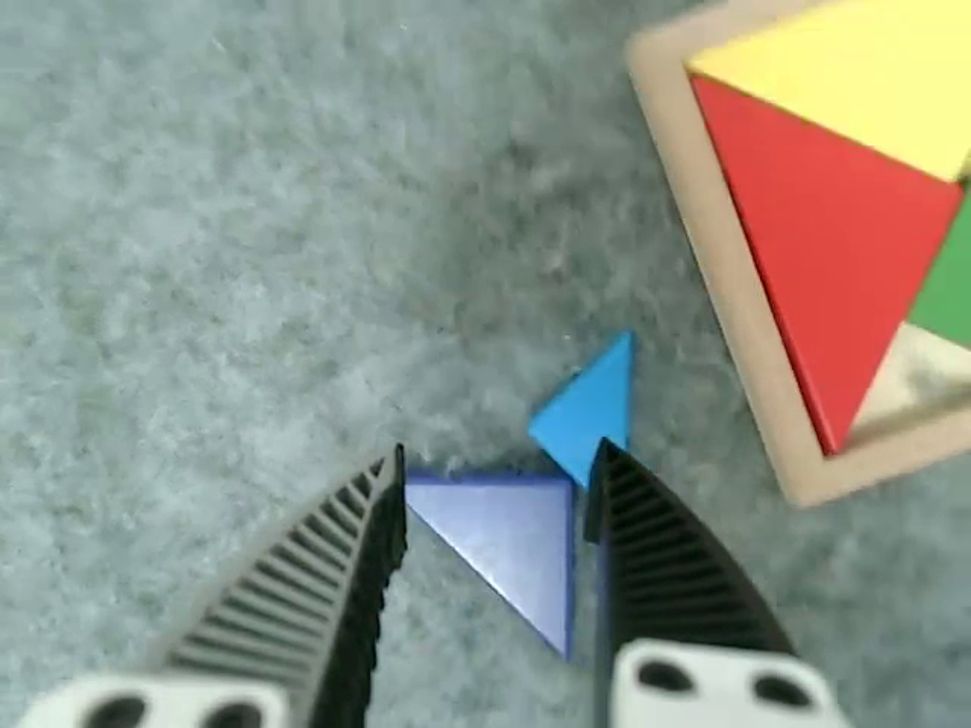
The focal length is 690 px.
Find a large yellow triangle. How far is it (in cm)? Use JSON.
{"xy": [868, 69], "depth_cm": 14.3}
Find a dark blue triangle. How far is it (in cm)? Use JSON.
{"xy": [507, 524], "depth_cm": 15.9}
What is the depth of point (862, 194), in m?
0.147
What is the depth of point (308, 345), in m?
0.176
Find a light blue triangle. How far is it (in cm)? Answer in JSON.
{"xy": [592, 408], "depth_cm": 15.7}
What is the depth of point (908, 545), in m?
0.172
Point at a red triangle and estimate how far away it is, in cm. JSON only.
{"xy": [844, 223], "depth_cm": 14.9}
